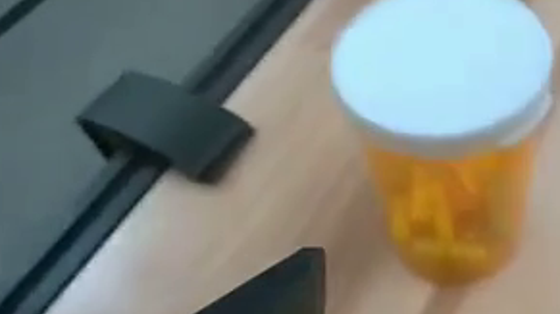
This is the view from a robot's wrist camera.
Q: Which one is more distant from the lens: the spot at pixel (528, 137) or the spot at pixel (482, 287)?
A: The spot at pixel (482, 287).
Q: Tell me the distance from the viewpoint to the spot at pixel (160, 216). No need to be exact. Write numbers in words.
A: Two hundred two millimetres.
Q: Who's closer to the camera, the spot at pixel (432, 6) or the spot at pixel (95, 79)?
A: The spot at pixel (432, 6).
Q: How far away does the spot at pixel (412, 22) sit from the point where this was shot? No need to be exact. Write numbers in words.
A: One hundred twenty-seven millimetres.
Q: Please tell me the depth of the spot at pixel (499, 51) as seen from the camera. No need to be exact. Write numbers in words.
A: One hundred seventeen millimetres.
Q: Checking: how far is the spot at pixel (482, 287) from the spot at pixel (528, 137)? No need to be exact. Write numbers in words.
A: Fifty-six millimetres.
